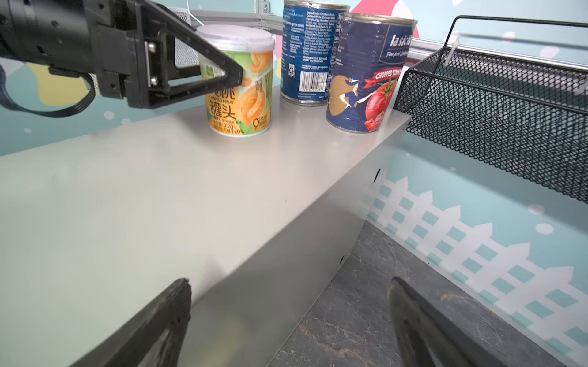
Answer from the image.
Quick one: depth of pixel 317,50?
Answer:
26.0cm
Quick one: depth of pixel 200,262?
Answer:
11.7cm
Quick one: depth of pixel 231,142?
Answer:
21.4cm
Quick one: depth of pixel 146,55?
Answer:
14.5cm
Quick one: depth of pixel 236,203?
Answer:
15.3cm
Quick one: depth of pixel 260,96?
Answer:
21.2cm
